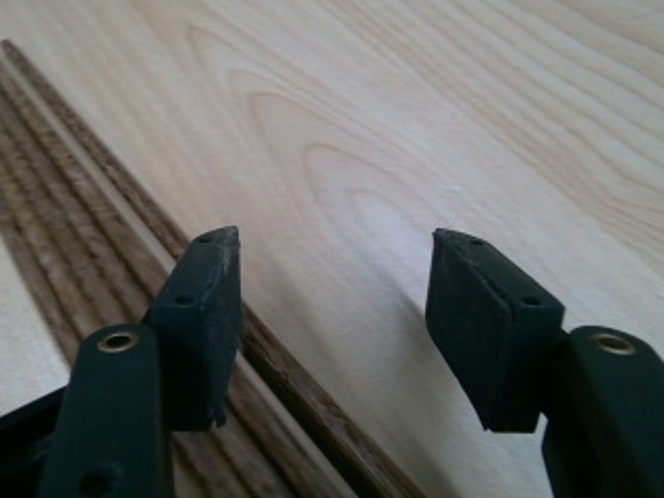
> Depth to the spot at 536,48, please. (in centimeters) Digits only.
15.9
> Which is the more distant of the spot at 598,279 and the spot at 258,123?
spot at 258,123
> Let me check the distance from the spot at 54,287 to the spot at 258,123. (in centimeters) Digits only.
7.8
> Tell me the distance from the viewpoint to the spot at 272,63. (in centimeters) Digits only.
15.8
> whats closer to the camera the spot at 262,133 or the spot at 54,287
spot at 54,287
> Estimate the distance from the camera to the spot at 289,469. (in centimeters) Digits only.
9.6
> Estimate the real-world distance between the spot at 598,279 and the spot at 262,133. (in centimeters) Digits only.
10.3
